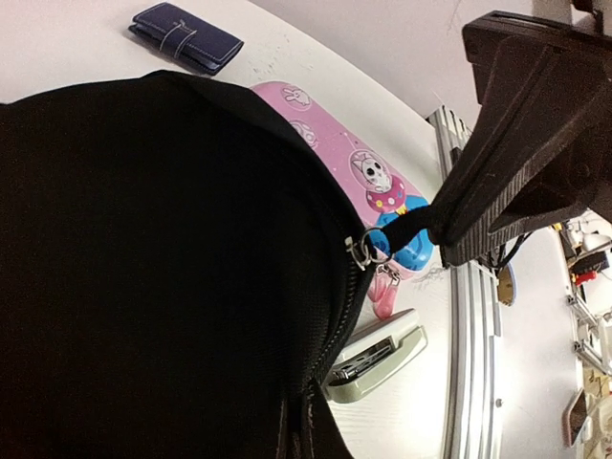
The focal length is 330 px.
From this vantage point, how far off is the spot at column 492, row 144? Looks like 3.2 in.
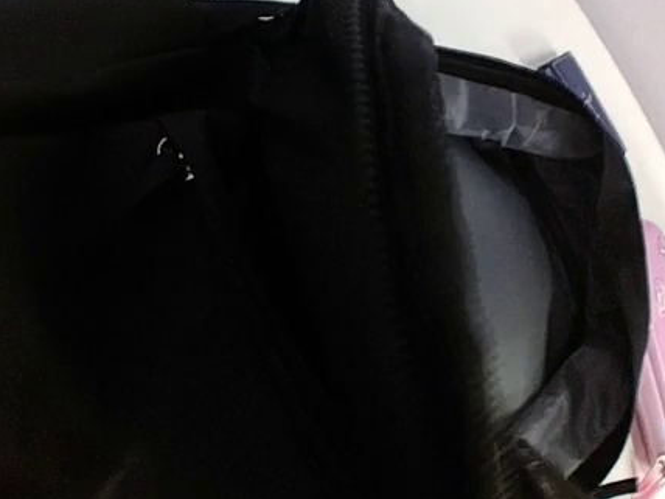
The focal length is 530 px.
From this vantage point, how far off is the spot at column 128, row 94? Looks like 6.7 in.
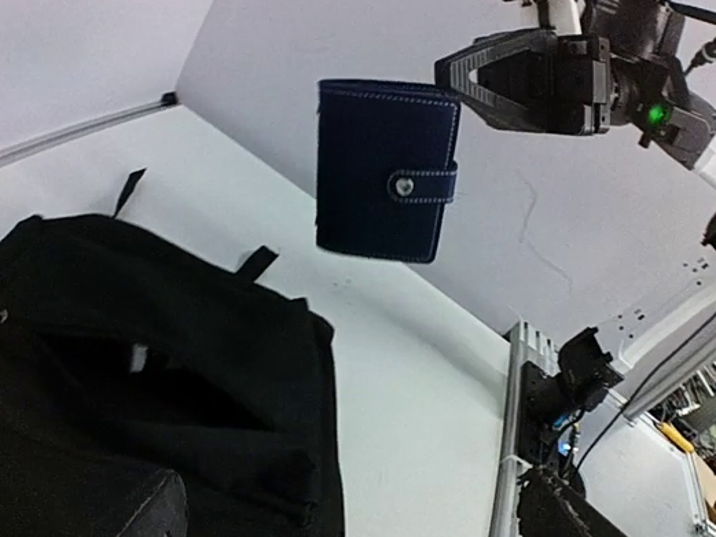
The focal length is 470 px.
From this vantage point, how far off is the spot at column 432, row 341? Looks like 25.6 in.
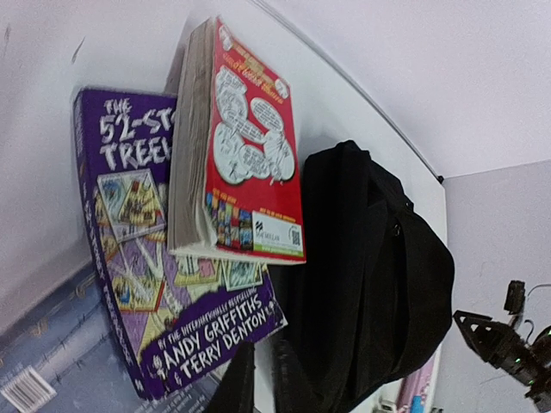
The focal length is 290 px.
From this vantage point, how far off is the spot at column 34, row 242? Looks like 5.7 in.
